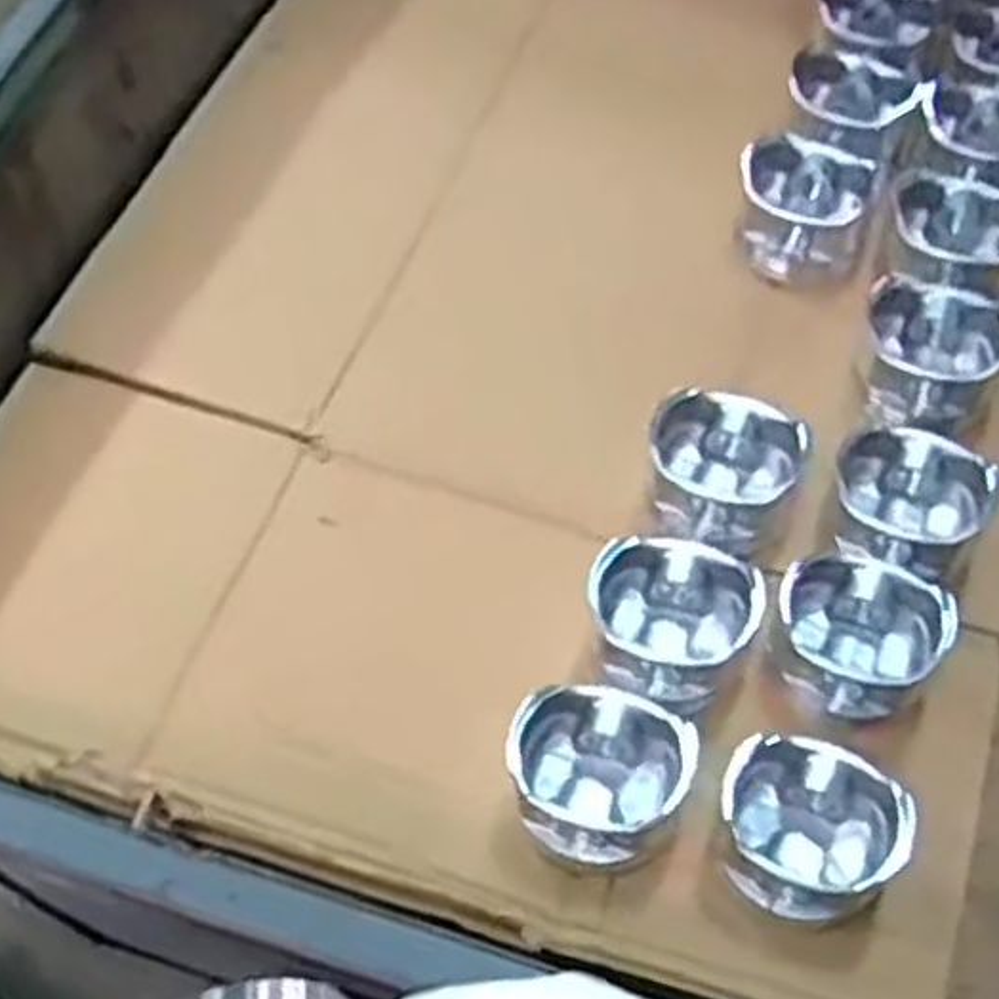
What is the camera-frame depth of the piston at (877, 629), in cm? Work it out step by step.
Edge pixels: (772, 637), (958, 637)
Actual span across the line of sight ≈ 8.4 cm
Span in the image = 958 - 772 = 186 px
Focal length ≈ 1260 px
Distance = focal length · actual span / span in the image = 1260 · 8.4 / 186 = 56.9 cm
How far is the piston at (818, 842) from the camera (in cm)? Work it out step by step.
Edge pixels: (720, 828), (918, 828)
Actual span across the line of sight ≈ 8.4 cm
Span in the image = 918 - 720 = 198 px
Distance = focal length · actual span / span in the image = 1260 · 8.4 / 198 = 53.5 cm
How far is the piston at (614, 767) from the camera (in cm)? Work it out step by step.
Edge pixels: (505, 766), (698, 766)
Actual span across the line of sight ≈ 8.4 cm
Span in the image = 698 - 505 = 193 px
Distance = focal length · actual span / span in the image = 1260 · 8.4 / 193 = 54.8 cm
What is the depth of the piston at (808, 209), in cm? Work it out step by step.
Edge pixels: (791, 134), (791, 286)
Actual span across the line of sight ≈ 8.7 cm
Span in the image = 286 - 134 = 152 px
Distance = focal length · actual span / span in the image = 1260 · 8.7 / 152 = 72.1 cm
